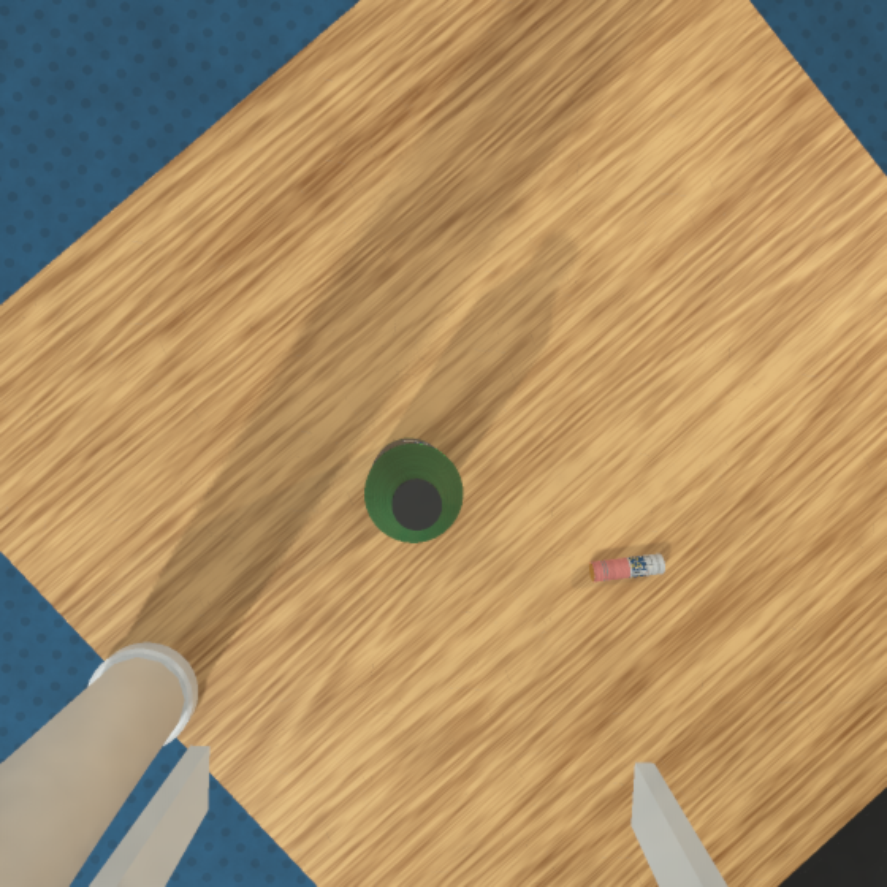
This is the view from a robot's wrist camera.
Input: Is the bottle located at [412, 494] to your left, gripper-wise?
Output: Yes.
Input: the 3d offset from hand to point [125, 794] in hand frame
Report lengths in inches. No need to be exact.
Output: Left: 8 in, down: 8 in, forward: 13 in.
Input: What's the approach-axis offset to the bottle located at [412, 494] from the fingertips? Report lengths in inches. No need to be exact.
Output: About 11 in.
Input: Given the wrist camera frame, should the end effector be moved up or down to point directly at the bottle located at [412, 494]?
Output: Up.
